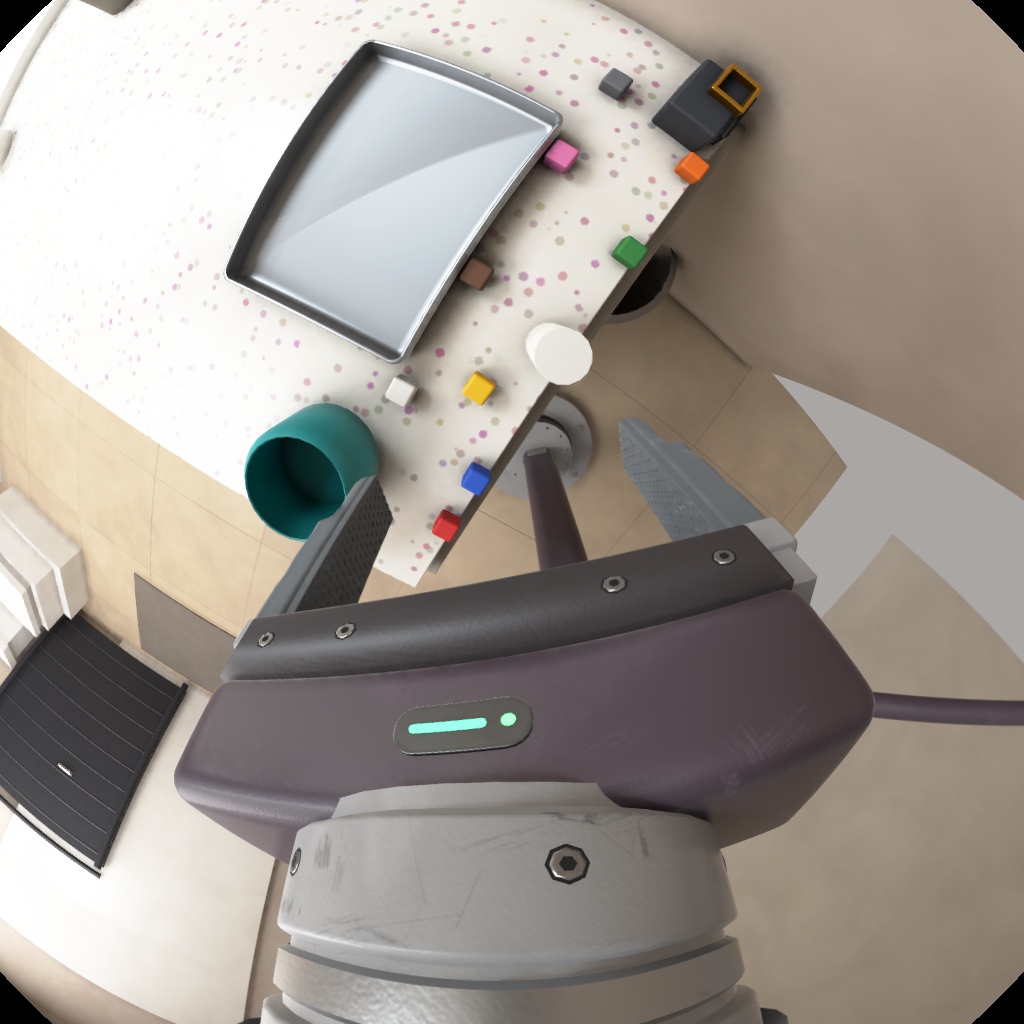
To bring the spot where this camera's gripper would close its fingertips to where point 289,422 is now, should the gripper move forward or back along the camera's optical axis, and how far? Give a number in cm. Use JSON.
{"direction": "forward", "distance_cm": 11.7}

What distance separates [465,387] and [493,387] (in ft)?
0.08

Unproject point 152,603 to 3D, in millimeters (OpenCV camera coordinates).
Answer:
(-1969, 501, 1632)

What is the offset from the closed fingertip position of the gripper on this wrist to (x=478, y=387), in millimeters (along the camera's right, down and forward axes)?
(-23, -87, 154)

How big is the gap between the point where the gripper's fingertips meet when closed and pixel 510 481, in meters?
1.16

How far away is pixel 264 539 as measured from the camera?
146.7cm

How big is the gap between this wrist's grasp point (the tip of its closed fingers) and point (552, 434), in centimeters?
104.4

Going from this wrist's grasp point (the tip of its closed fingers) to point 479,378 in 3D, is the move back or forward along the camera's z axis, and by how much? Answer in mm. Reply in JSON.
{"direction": "forward", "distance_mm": 151}

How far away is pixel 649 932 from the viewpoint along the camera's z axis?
21 mm

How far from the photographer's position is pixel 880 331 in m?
0.41

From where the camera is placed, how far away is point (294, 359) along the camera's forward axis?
1.107 feet

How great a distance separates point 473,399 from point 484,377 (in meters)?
0.02

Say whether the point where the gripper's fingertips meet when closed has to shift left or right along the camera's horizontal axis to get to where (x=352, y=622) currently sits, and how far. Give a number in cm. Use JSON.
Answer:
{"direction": "left", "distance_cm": 2.6}

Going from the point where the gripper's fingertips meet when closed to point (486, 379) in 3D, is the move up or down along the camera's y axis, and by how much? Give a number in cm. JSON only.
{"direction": "up", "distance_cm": 9.4}

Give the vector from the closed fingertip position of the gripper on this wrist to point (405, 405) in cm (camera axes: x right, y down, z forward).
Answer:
(-8.7, -7.4, 16.0)

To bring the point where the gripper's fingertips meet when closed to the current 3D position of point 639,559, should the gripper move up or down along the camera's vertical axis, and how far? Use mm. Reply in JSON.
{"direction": "down", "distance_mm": 27}

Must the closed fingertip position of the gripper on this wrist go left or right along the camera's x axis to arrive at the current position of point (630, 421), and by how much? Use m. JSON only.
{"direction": "right", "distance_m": 0.055}

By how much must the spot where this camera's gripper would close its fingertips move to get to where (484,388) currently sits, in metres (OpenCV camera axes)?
(-0.018, -0.086, 0.155)

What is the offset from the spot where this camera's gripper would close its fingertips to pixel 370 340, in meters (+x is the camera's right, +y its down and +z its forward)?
(-0.119, -0.132, 0.144)

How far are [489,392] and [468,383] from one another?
0.02 m
